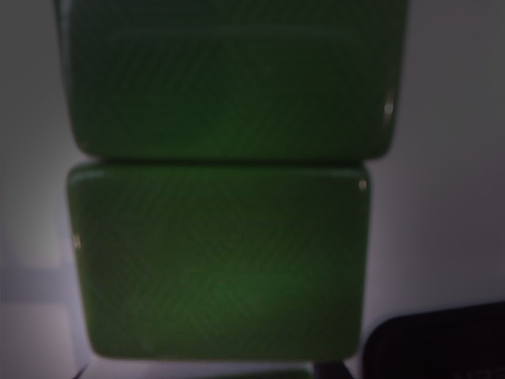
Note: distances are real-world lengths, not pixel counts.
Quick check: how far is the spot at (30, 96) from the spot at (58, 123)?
The estimated distance from the spot at (58, 123) to the spot at (30, 96) is 0.009 m.
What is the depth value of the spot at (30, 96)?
The z-distance from the camera to the spot at (30, 96) is 0.090 m.
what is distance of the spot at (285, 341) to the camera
The distance between the camera and the spot at (285, 341) comes out to 0.056 m.
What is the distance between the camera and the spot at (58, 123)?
The camera depth at the spot at (58, 123) is 0.091 m.
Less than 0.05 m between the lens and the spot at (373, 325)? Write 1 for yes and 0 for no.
0
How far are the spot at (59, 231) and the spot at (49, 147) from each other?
Going straight from the spot at (59, 231) to the spot at (49, 147) covers 0.023 m.
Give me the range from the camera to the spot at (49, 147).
The spot at (49, 147) lies at roughly 0.093 m from the camera.
